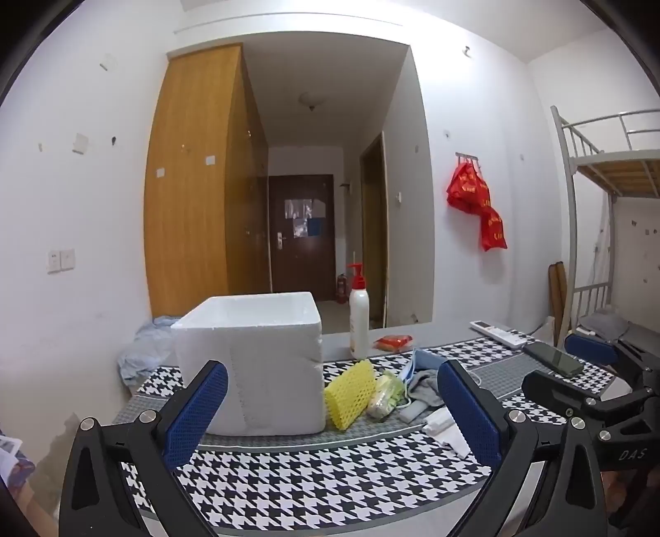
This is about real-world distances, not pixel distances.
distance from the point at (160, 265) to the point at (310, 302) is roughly 1.457 meters
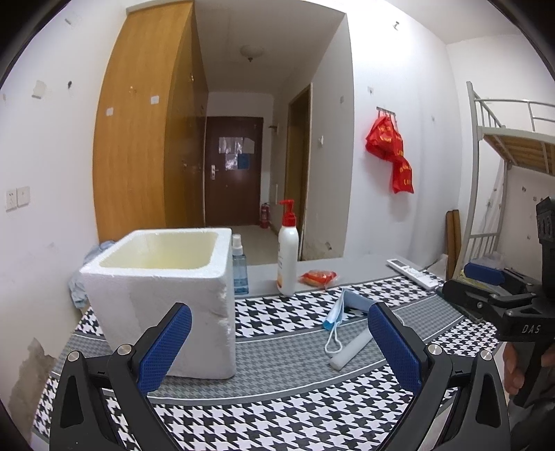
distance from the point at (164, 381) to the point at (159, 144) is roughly 1.354 meters
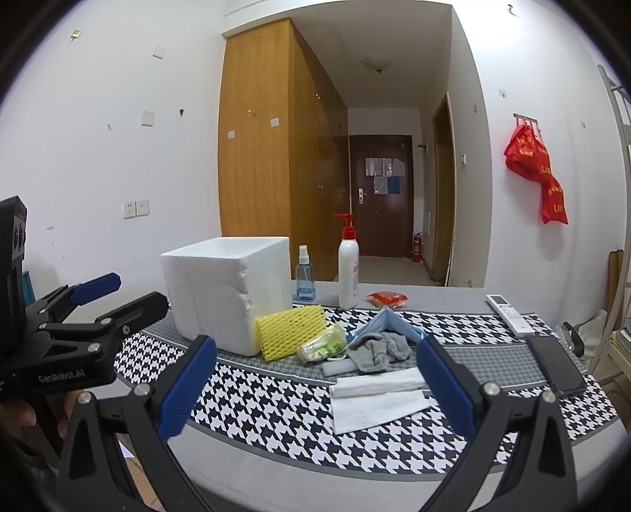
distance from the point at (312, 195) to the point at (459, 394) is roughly 2.039 meters
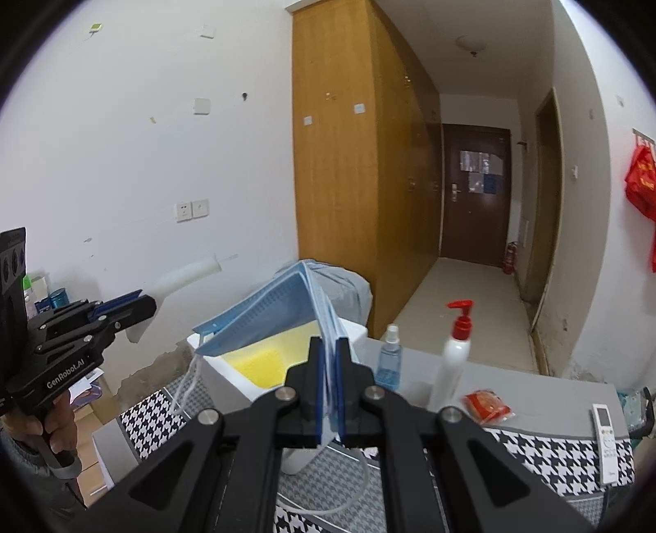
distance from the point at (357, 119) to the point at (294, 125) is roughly 0.462 meters
